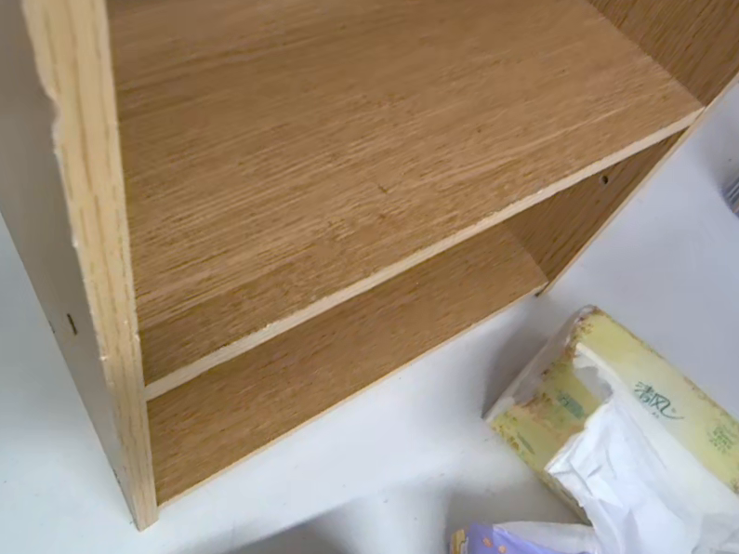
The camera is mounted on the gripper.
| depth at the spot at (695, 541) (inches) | 14.5 |
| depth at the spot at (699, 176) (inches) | 23.5 |
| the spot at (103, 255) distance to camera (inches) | 5.3 |
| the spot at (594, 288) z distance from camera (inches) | 19.5 |
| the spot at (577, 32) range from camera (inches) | 13.8 |
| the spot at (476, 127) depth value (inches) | 11.6 |
